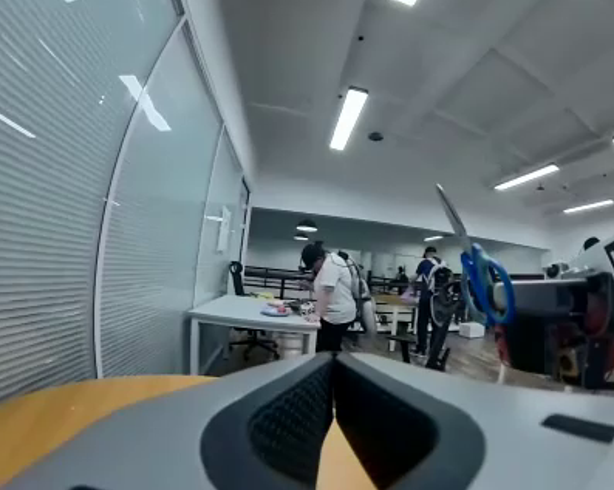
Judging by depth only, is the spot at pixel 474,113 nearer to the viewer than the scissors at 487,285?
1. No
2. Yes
1
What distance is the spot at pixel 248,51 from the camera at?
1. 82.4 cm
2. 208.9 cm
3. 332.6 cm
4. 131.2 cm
2
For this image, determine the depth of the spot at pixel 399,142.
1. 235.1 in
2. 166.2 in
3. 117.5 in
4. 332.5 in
2
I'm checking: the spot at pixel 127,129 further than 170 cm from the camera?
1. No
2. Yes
1
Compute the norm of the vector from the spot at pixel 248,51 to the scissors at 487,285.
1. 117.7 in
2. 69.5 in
1
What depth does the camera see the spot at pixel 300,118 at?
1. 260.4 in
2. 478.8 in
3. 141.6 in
3
